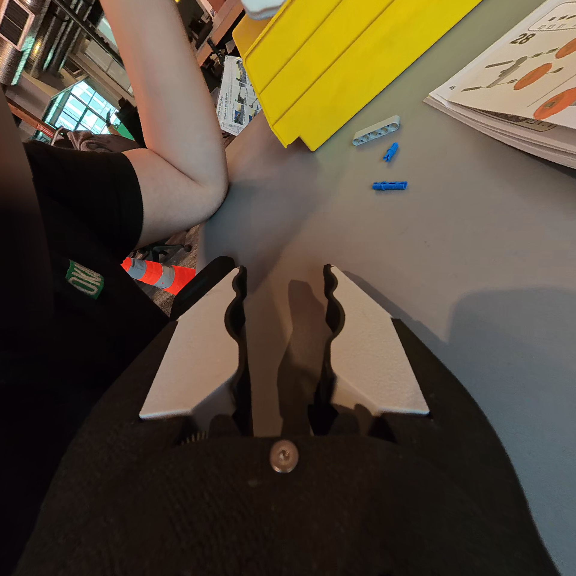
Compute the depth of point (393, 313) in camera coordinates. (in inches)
I'd say 5.3 in.

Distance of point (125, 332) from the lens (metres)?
It's 0.219 m away.

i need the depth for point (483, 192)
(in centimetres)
13.2 cm, roughly.

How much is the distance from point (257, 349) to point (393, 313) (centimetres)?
Approximately 10.5 cm.

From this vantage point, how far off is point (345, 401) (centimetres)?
6.9 cm or so.

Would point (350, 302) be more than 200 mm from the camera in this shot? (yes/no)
no

